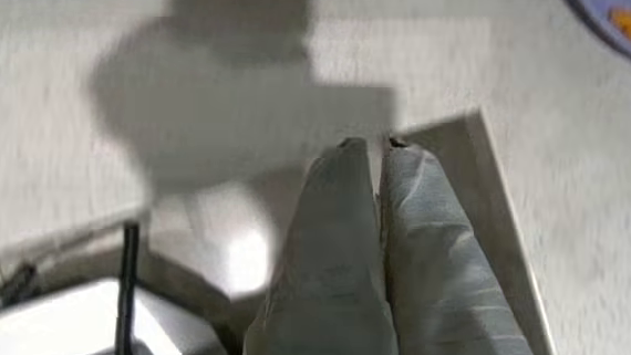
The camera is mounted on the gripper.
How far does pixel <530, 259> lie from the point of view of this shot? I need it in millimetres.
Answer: roughly 396mm
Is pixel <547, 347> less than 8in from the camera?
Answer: nope
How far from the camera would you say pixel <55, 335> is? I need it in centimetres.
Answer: roughly 94.6cm
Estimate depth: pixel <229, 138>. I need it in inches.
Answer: roughly 14.9in
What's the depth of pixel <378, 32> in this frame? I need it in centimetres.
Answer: roughly 38.7cm
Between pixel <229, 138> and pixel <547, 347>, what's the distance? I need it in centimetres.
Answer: roughly 21.0cm
